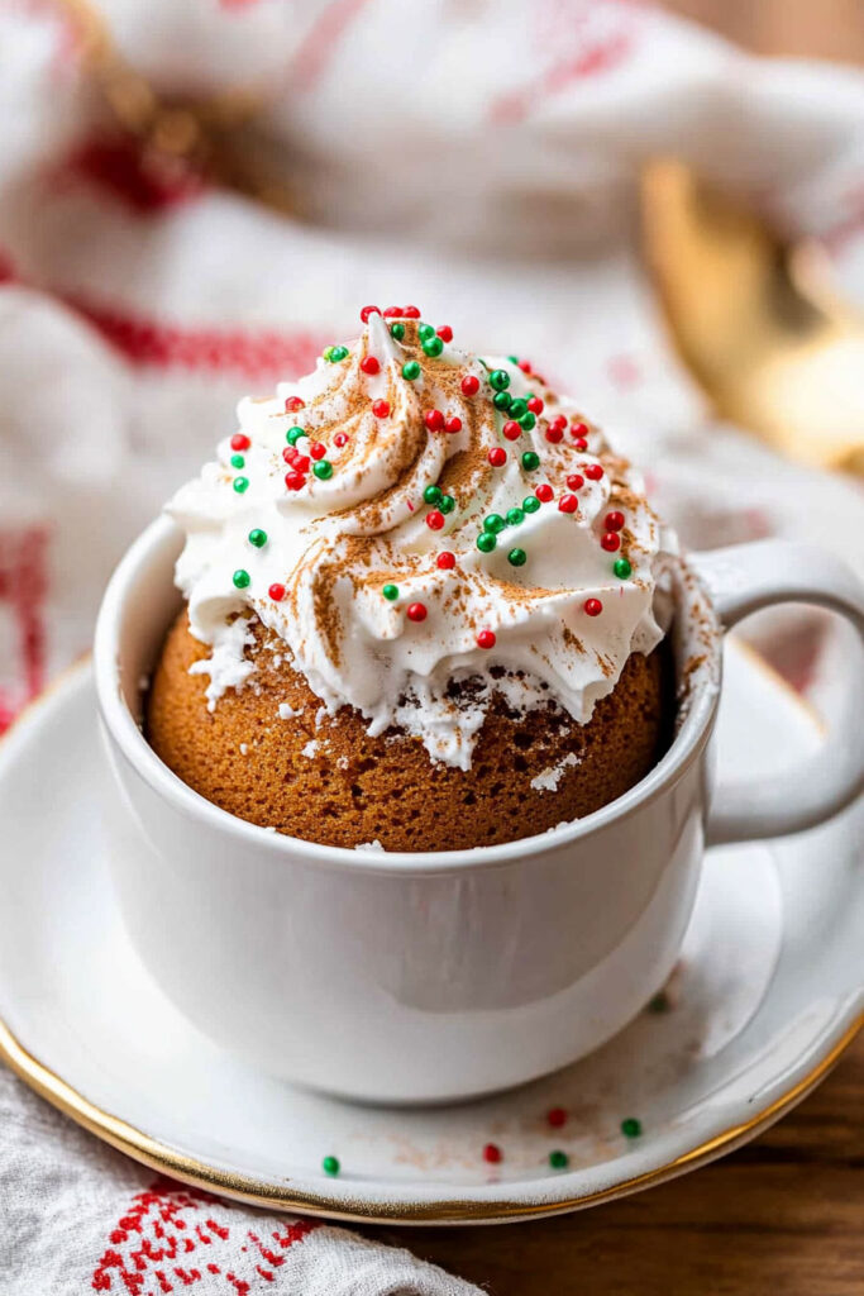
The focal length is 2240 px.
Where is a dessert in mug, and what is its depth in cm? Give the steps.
Position in the image: (415, 605)
Endpoints: (278, 830), (547, 384)
Apparent span = √((547 − 278)² + (830 − 384)²) = 521 px
True span ≈ 7.4 cm
Depth = focal length × true span / apparent span = 2240 × 7.4 / 521 = 31.8 cm
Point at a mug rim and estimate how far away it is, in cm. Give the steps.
Position in the image: (373, 857)
Endpoints: (99, 711), (668, 790)
Apparent span = √((668 − 99)² + (790 − 711)²) = 574 px
True span ≈ 8.0 cm
Depth = focal length × true span / apparent span = 2240 × 8.0 / 574 = 31.2 cm
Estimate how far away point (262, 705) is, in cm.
32.0
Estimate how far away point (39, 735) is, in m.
0.387
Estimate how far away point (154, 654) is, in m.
0.351
